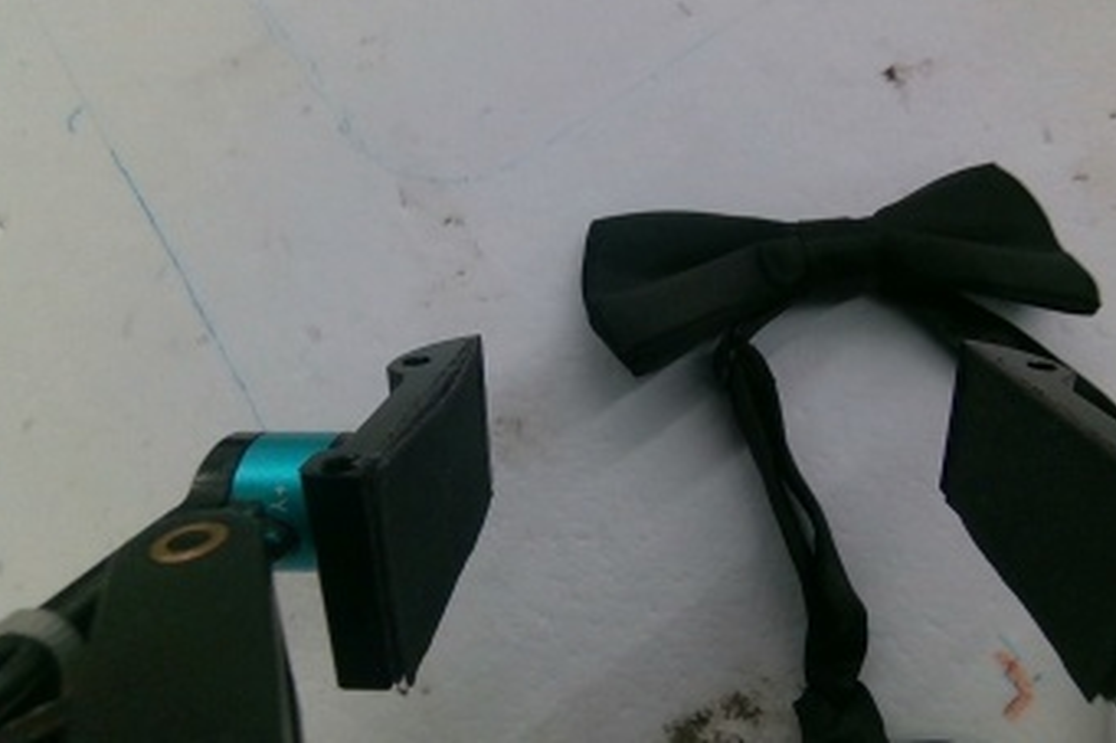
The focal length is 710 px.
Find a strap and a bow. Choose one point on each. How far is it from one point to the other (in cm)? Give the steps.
Strap: pixel (796, 499), depth ≈ 14.1 cm
Bow: pixel (839, 266), depth ≈ 14.5 cm
Offset across the image ≈ 4.8 cm
Depth offset = 14.5 - 14.1 = 0.4 cm
Total distance = sqrt(offset across the image^2 + depth offset^2) = sqrt(4.8^2 + 0.4^2) = 4.8 cm
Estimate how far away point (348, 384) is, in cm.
15.9
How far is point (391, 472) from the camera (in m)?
0.071
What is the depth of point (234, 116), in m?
0.189
